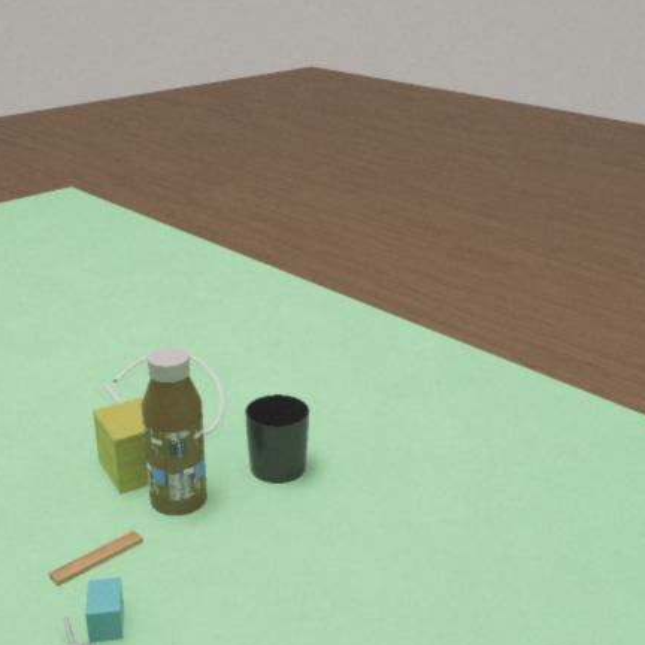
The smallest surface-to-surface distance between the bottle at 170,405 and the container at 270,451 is 0.040 m.
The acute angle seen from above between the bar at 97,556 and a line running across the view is 44°.
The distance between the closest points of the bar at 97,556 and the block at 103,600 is 0.033 m.
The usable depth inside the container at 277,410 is 0.048 m.
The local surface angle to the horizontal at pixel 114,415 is 0°.
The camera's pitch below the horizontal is 25°.
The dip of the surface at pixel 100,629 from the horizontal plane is 90°.
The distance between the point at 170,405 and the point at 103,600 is 0.144 m.
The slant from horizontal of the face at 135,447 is 90°.
